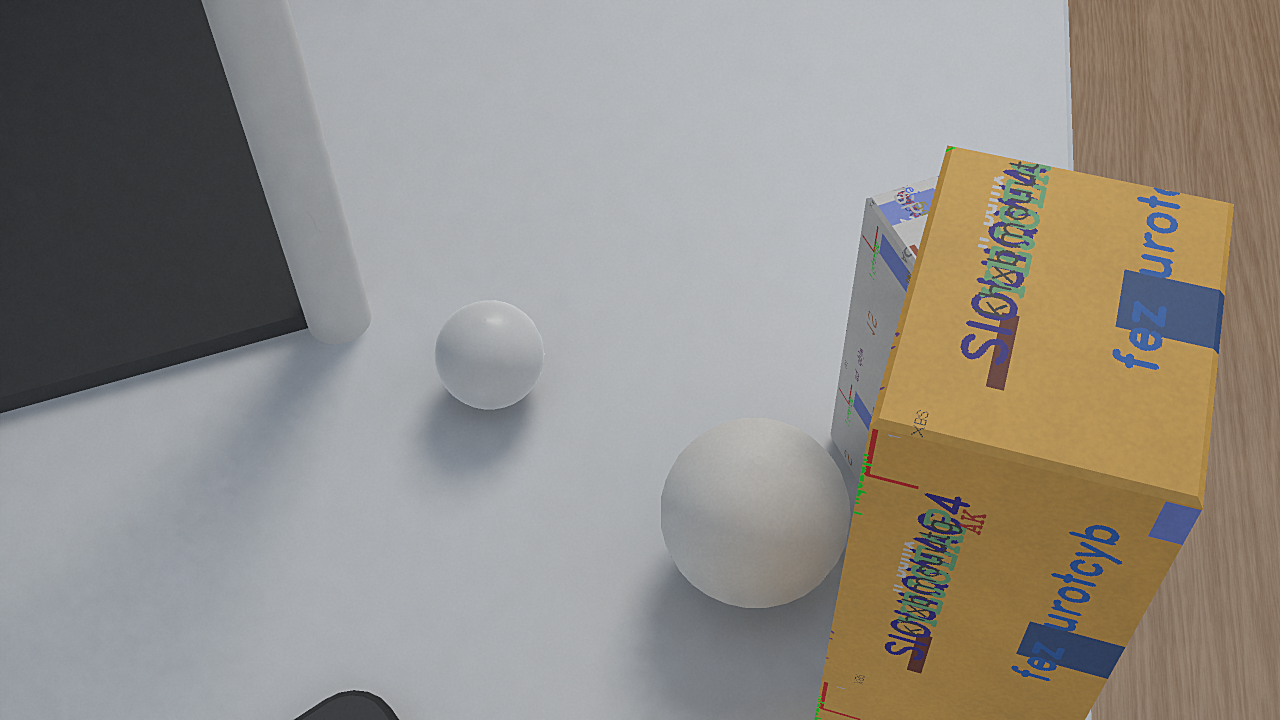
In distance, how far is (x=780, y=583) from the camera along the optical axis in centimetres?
30.8

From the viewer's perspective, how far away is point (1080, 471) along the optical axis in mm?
152

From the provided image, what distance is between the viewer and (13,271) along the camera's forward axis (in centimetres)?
39.3

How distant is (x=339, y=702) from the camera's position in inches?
12.27

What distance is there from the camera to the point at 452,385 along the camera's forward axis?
354 millimetres

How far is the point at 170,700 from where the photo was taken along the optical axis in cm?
32.2

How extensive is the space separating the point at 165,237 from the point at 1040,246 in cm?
29.2

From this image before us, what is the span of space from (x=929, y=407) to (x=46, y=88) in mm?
364

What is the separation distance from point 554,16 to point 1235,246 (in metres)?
1.017

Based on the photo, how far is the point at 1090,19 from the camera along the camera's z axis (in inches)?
59.07

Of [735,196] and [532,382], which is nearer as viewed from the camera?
[532,382]

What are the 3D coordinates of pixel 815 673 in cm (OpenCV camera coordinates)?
(4.0, 7.1, 32.2)

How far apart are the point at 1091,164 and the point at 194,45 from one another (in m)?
1.090

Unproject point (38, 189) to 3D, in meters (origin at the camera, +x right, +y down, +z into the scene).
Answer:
(-0.173, -0.049, 0.412)

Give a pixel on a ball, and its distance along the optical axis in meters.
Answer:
[489,354], 0.348 meters

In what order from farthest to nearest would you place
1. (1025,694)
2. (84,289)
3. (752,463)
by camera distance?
(84,289), (752,463), (1025,694)

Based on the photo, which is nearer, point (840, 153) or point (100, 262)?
point (100, 262)

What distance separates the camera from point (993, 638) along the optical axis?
0.604 ft
